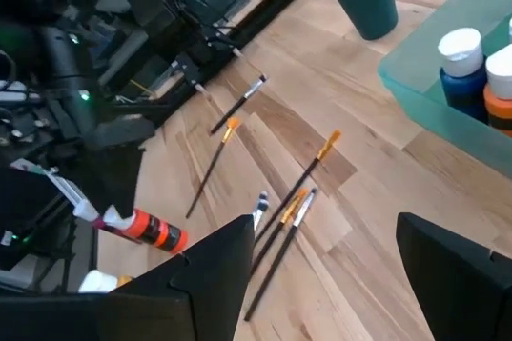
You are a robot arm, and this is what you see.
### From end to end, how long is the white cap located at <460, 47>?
34 mm

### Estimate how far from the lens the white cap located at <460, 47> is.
206 mm

